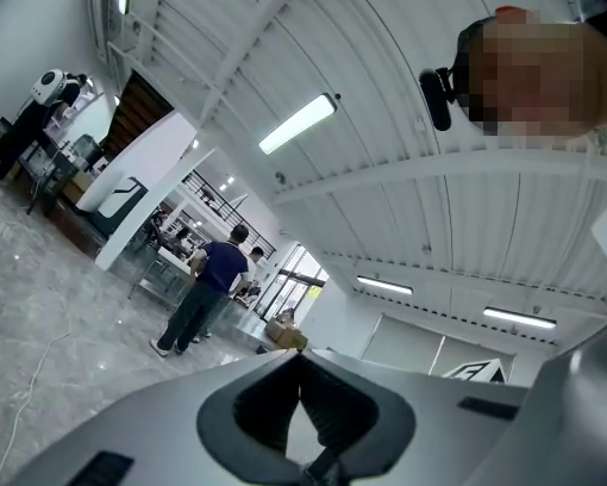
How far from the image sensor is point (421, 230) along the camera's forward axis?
7.197 ft

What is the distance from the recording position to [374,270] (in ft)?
11.34

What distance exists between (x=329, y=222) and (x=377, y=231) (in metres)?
0.92

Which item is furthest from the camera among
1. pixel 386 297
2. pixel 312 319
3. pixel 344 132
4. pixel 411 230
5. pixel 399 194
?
pixel 312 319

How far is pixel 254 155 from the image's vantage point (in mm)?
2837

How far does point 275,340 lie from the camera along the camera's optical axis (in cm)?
464.4

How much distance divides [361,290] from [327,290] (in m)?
1.11

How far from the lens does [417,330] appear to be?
3.77 m

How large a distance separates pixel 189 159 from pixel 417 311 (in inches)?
225.41

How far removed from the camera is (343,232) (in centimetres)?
331.5

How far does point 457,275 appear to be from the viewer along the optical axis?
228.3 cm

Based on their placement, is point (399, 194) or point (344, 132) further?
point (399, 194)

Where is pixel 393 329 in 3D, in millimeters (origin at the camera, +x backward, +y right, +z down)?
(-4135, 2388, 2215)

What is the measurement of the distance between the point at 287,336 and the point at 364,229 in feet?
11.89

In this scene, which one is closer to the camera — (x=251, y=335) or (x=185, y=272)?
(x=185, y=272)

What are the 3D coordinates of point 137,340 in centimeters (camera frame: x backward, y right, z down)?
(-116.0, -157.7, 89.1)

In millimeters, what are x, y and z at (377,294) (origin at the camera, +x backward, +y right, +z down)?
(-4664, 2075, 1405)

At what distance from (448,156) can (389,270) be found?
227.8cm

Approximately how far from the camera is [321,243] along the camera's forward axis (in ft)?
13.65

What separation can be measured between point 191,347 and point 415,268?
11.885 feet

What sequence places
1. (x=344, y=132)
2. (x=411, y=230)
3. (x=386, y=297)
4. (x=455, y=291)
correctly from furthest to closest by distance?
(x=386, y=297) > (x=455, y=291) > (x=411, y=230) > (x=344, y=132)

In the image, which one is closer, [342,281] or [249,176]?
[249,176]

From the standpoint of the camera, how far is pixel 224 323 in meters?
2.97
